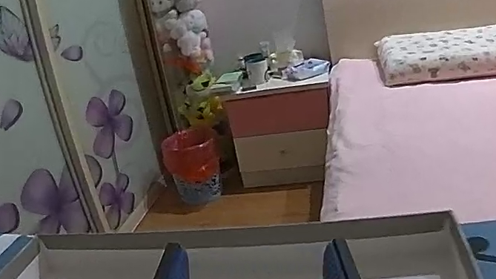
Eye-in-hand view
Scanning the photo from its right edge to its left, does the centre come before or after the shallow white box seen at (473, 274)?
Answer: After
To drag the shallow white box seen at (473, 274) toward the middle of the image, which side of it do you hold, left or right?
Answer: Left
